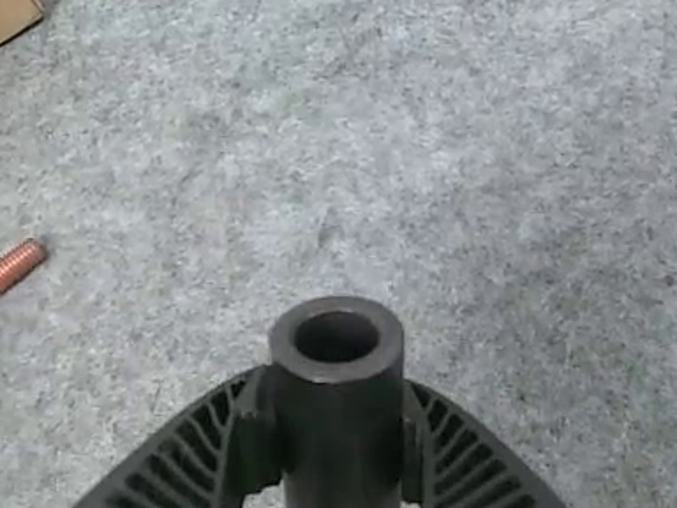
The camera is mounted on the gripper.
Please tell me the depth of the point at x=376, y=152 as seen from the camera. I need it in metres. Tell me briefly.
0.27 meters from the camera.

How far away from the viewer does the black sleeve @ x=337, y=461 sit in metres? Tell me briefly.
Looks like 0.12 meters.

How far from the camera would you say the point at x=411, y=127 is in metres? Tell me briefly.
The point at x=411, y=127 sits about 0.28 meters away.

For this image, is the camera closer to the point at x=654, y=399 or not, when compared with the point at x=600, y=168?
Yes.

